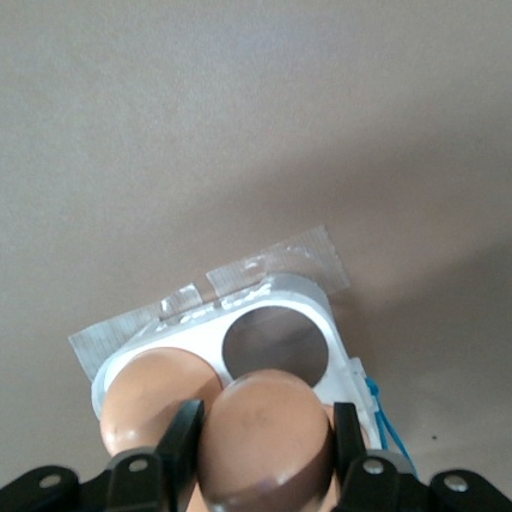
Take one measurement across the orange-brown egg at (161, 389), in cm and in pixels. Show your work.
Real size ≈ 4.2 cm
Opposite edges: (101, 430), (204, 361)
Apparent size = √((204 - 101)² + (430 - 361)²) = 124 px
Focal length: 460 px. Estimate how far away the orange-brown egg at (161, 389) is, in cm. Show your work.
Distance = focal length × real size / apparent size = 460 × 4.2 / 124 = 15.6 cm
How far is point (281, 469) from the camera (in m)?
0.135
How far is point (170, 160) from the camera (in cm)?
19.5
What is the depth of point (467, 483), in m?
0.105
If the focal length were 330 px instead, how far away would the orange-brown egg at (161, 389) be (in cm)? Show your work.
Distance = focal length × real size / apparent size = 330 × 4.2 / 124 = 11.2 cm
